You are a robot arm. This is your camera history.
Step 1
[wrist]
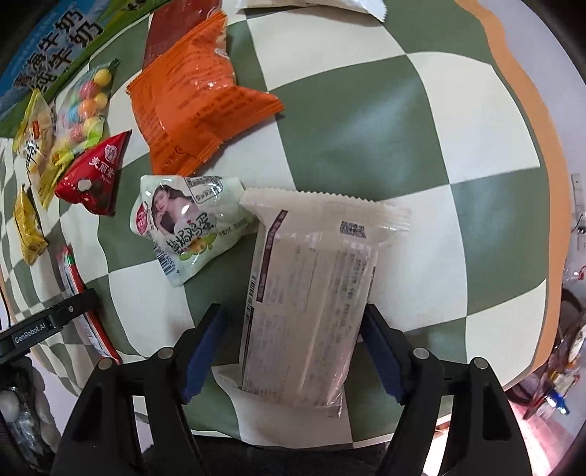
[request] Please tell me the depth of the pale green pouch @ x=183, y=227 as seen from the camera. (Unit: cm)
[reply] 9.3cm
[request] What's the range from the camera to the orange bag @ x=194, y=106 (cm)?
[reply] 8.6cm
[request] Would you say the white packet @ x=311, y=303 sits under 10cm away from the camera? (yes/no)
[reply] yes
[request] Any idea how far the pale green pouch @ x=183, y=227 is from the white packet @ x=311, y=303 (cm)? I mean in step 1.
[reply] 6.4cm
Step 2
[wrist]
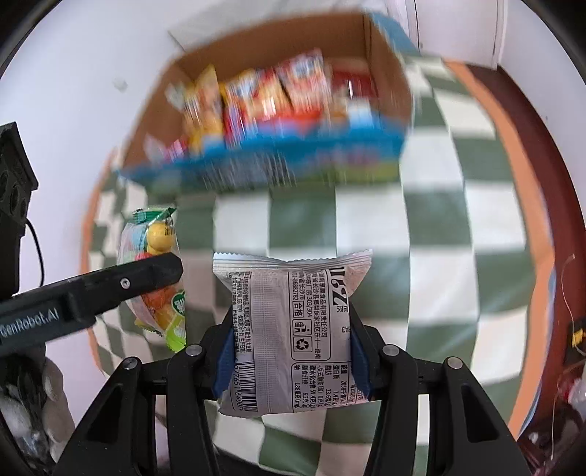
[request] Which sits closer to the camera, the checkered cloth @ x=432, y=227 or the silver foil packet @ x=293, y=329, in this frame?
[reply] the silver foil packet
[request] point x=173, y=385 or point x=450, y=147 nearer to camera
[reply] point x=173, y=385
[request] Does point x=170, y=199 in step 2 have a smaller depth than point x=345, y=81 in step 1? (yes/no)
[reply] no
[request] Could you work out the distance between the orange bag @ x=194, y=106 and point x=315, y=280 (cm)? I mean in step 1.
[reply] 9.8cm
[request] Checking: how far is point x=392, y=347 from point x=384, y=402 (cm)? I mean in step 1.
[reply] 7.0cm
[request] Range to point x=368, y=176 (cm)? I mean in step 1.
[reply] 10.1cm
